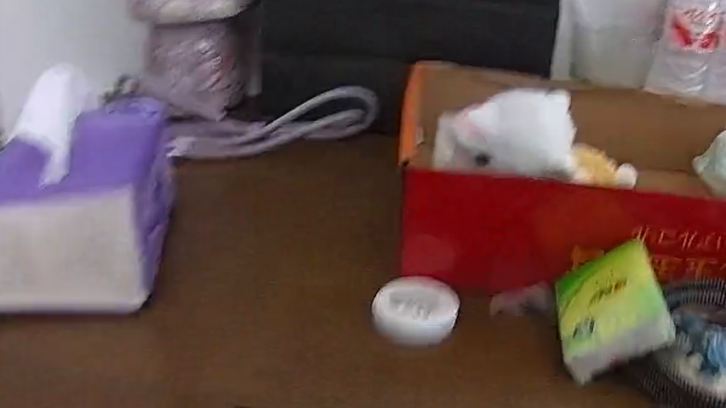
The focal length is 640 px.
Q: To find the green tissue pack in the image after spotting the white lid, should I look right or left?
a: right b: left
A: a
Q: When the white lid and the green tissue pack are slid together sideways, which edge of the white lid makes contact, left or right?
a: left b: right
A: b
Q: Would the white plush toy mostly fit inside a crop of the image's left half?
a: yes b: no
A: b
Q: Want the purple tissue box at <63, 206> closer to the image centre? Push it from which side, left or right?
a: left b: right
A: a
